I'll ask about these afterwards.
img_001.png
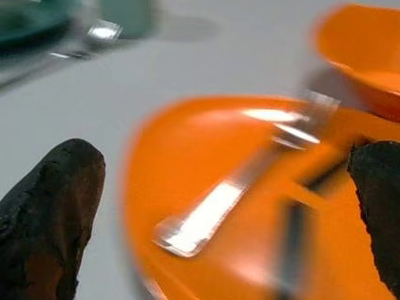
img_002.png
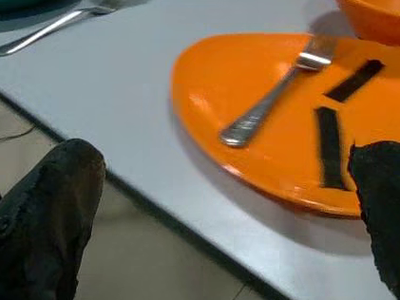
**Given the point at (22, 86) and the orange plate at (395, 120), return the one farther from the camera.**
point at (22, 86)

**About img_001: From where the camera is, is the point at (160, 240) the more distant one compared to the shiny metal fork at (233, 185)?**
no

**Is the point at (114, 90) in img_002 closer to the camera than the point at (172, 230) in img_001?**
no

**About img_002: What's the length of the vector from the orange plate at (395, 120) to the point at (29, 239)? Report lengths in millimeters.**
274

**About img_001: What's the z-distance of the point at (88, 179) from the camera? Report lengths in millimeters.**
87

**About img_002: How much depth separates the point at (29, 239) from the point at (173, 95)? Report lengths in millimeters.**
214

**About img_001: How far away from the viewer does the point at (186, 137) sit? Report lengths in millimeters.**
296

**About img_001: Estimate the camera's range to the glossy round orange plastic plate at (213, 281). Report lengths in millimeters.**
217

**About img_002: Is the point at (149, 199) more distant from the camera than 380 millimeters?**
no

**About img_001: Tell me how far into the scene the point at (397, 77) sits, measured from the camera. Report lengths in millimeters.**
392

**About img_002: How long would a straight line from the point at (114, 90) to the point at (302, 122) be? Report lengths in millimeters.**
158

